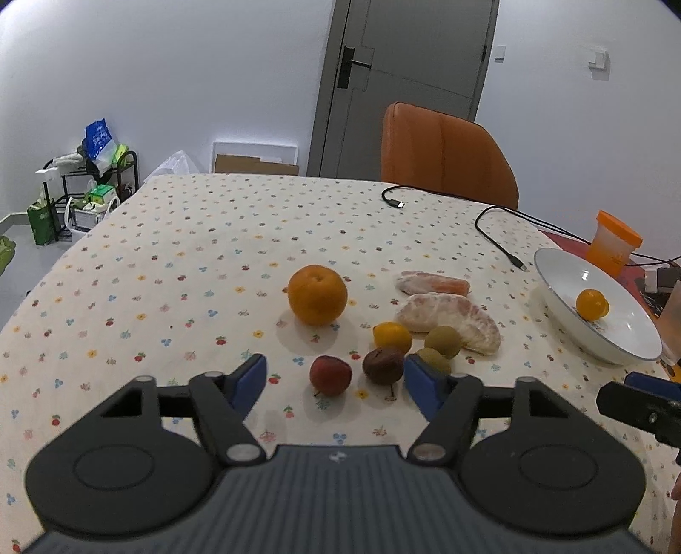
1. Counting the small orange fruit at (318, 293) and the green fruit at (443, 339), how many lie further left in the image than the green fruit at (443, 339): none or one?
one
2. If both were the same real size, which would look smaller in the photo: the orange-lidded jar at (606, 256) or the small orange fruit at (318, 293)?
the orange-lidded jar
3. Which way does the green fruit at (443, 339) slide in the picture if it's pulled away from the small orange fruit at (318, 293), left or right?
right
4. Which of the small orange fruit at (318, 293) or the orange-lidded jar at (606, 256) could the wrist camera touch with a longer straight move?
the orange-lidded jar
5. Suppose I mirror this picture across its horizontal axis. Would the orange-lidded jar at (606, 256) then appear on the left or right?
right
